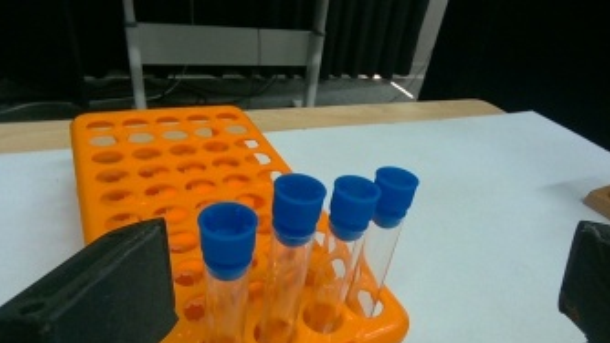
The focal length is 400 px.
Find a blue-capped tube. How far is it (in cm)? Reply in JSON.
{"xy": [300, 190], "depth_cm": 12.5}
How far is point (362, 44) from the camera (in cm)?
230.5
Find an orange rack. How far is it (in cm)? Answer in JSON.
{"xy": [165, 161], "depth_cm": 25.1}
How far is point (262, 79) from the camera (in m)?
2.203
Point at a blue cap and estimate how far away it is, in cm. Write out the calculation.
Position in the image: (227, 219)
Edge pixels: (227, 203), (227, 280)
Apparent size = 280 - 203 = 77 px
Physical size ≈ 2.2 cm
Depth = focal length · physical size / apparent size = 400 · 2.2 / 77 = 11.4 cm
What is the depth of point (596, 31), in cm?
102.4
